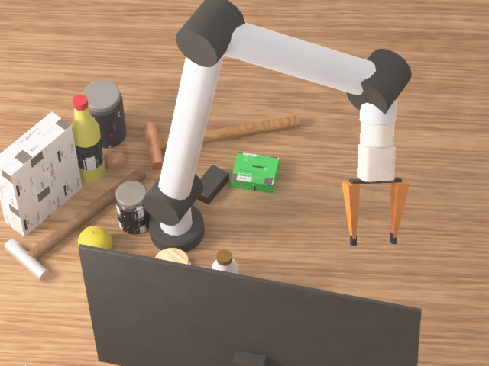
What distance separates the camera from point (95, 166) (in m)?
3.88

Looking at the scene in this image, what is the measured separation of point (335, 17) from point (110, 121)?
1.980 feet

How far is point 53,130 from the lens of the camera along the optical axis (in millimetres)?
3737

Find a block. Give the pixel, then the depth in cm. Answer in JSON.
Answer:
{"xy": [212, 183], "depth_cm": 386.9}

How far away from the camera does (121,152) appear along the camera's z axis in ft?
12.86

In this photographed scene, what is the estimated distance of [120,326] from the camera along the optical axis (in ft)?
11.02

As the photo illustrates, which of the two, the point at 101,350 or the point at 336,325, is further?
the point at 101,350

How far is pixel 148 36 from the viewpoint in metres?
4.16

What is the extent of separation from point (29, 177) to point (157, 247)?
298 millimetres

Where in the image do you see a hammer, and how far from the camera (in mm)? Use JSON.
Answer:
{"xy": [215, 135], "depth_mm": 3950}

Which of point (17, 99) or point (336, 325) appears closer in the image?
point (336, 325)

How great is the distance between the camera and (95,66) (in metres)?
4.11

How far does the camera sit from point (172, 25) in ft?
13.70

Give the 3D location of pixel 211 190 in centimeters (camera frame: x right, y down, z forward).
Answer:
(-6.8, 1.5, 385.9)

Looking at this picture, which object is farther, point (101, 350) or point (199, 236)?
point (199, 236)

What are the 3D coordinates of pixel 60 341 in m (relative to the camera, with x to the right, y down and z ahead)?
(-0.359, 0.310, 3.679)

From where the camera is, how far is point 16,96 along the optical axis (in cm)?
406.5

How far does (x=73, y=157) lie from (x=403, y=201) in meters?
0.74

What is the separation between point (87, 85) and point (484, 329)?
1.03 m
